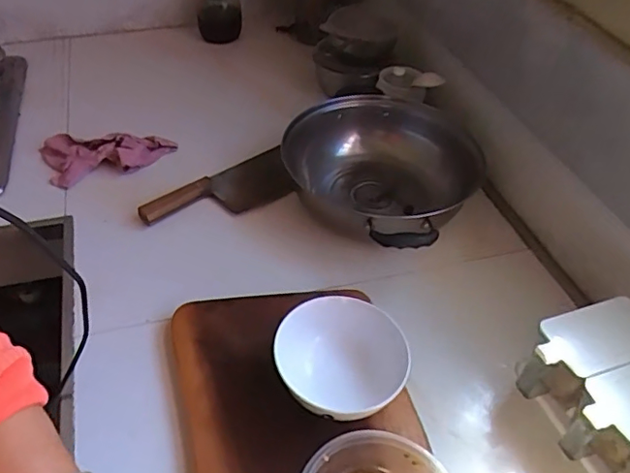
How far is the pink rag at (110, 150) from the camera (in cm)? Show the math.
Edge pixels: (49, 180), (178, 146)
Actual span ≈ 20.8 cm
Apparent span = √((178 - 49)² + (180 - 146)²) = 133 px
Focal length ≈ 550 px
Depth = focal length · actual span / apparent span = 550 · 20.8 / 133 = 86.0 cm
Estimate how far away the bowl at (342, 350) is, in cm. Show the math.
Edge pixels: (273, 357), (410, 357)
Actual span ≈ 13.7 cm
Apparent span = 410 - 273 = 137 px
Depth = focal length · actual span / apparent span = 550 · 13.7 / 137 = 55.0 cm
